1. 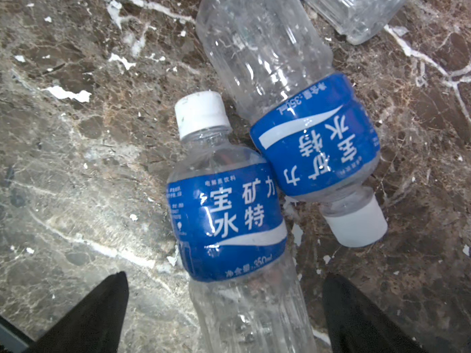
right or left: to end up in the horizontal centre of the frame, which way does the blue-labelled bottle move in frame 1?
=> left
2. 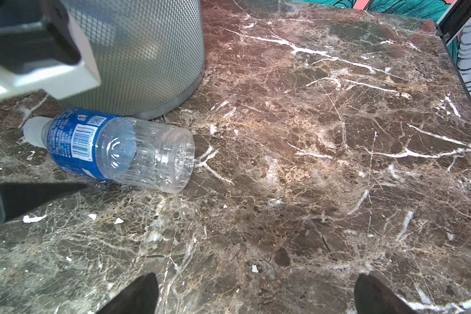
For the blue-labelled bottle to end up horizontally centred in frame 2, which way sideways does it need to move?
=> right
